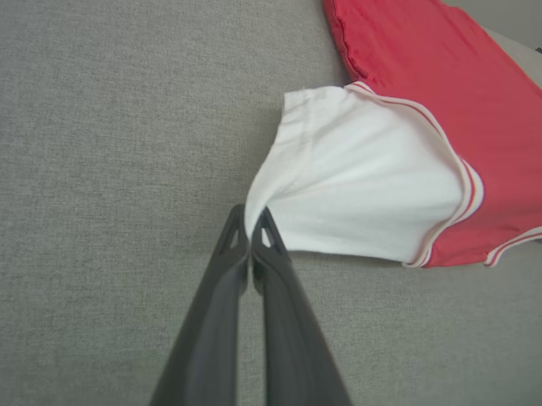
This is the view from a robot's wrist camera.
Is pixel x=219, y=108 less than 30cm away from where the picture was taken? Write 1 for yes and 0 for no. -> 1
If I'm looking through this camera, how far away is pixel x=380, y=392? -> 19.6cm
how far between pixel x=16, y=392 and pixel x=3, y=162 -> 11.7cm
What's farther from the viewpoint: pixel x=358, y=20 or pixel x=16, y=392? -> pixel x=358, y=20
Let me know the depth of pixel x=34, y=74. -> 14.6cm
I'd like the distance from the camera to pixel x=3, y=162. -> 12.9cm
